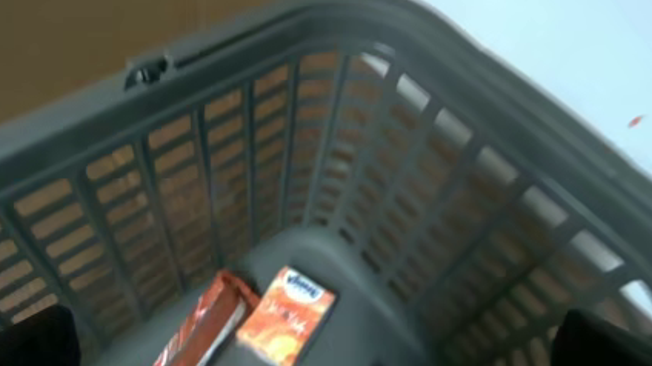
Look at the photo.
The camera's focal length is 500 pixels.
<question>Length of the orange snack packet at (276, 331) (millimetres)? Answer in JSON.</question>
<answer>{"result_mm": 73}</answer>
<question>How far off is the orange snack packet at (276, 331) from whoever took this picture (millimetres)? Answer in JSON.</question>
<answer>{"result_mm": 397}</answer>
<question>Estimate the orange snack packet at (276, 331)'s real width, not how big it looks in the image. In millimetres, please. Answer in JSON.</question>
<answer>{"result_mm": 48}</answer>
